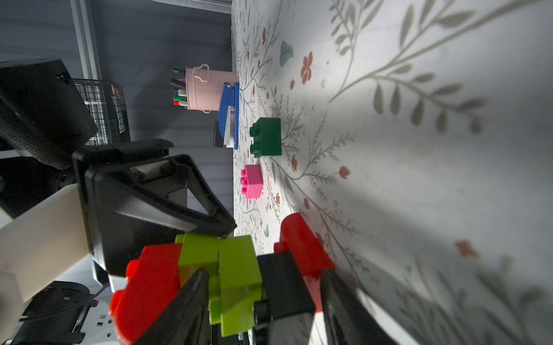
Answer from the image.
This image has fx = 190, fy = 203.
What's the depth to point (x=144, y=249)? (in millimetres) about 106 millimetres
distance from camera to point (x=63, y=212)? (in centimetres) about 14.1 centimetres
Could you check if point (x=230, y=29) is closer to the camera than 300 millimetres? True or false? false
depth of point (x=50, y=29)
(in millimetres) about 487 millimetres
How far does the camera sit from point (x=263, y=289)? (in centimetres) about 8.7 centimetres
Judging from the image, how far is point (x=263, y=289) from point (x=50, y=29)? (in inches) about 30.6 inches
